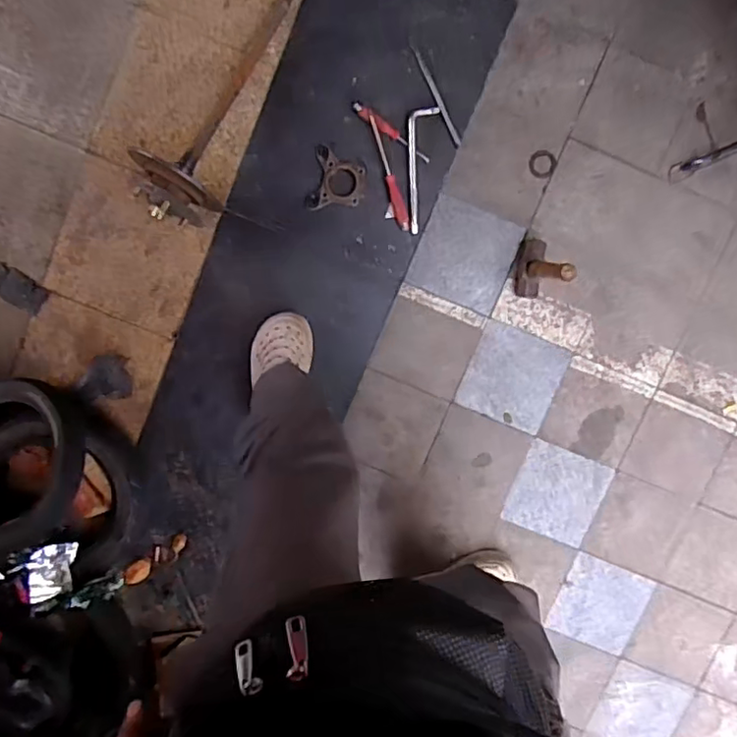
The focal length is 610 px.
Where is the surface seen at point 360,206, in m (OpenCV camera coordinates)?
(-0.017, -0.335, 1.266)

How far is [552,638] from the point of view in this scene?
1.390 m

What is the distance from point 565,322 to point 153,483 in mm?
963

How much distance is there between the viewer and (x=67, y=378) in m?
1.313

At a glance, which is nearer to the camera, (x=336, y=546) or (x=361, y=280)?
(x=336, y=546)

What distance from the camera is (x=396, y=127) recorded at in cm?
122.5

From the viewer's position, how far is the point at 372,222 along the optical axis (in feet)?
4.176

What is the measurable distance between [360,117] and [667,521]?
1.103m

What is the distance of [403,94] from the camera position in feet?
4.017

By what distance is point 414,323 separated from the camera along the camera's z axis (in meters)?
1.311

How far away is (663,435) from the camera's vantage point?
1342 mm

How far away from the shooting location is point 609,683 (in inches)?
55.44

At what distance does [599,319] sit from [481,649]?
1.001 meters

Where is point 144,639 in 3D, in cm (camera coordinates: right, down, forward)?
(-50.6, 61.3, 138.1)

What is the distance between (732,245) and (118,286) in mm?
1300

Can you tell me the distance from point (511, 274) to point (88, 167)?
2.967 ft

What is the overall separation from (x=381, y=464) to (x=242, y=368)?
0.369 metres

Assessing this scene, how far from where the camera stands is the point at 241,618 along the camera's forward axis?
1.621ft

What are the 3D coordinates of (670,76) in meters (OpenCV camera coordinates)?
(0.610, -0.590, 1.231)

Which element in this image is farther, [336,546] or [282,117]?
[282,117]
